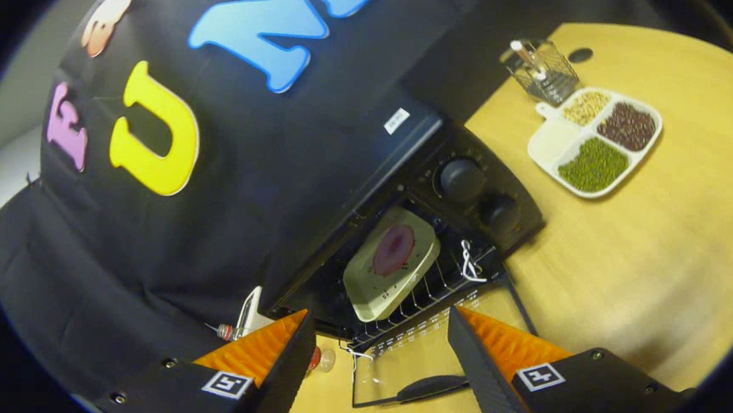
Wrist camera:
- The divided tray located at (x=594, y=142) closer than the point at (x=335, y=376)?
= yes
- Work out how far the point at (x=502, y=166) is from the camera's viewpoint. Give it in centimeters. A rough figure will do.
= 21
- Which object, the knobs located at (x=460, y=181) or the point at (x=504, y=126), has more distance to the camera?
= point at (x=504, y=126)
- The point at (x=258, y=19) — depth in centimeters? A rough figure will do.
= 37
